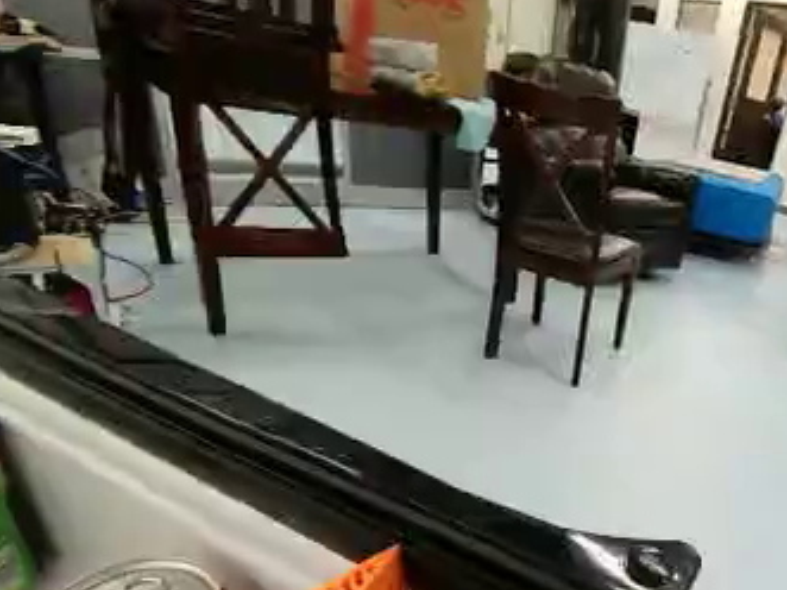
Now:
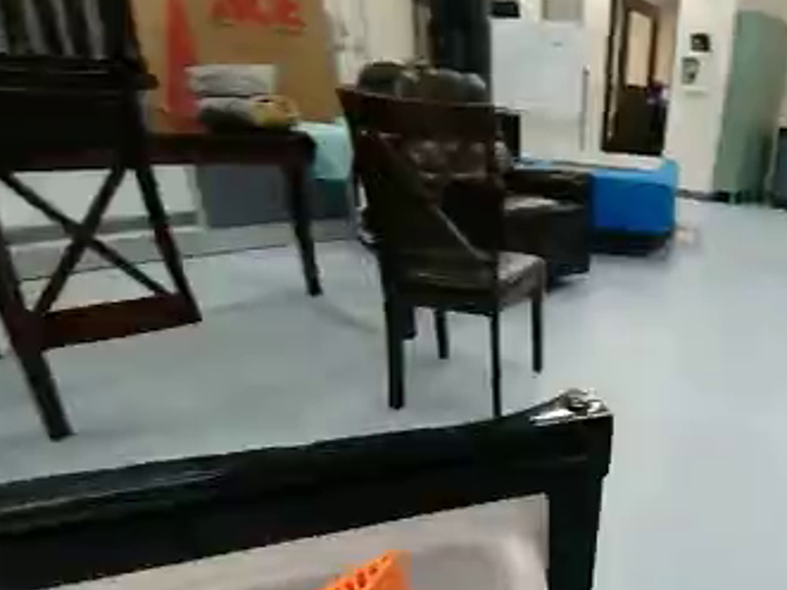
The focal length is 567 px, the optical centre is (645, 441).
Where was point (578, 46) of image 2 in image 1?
[706, 56]
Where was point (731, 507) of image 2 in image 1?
[775, 494]
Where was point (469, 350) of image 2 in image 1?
[560, 316]
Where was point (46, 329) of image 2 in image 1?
[225, 241]
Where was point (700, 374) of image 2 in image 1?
[769, 376]
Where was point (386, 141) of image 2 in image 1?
[524, 122]
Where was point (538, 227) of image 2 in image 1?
[640, 218]
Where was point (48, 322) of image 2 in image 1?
[228, 235]
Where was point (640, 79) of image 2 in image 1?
[761, 94]
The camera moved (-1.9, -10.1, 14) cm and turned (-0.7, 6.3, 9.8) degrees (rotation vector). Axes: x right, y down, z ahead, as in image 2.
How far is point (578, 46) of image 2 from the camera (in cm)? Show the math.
Match in image 1: (706, 56)
Lens distortion: small
With the camera's turn undone = (706, 56) rotated by (0.7, -6.3, -9.8) degrees = (576, 46)
Parallax in x = 576 - 578 = -2 px, too small to triangulate
Estimated depth ~ 648.0 cm
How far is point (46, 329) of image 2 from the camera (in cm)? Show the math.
Match in image 1: (225, 241)
Lens distortion: too large to triangulate
Estimated depth ~ 140.1 cm
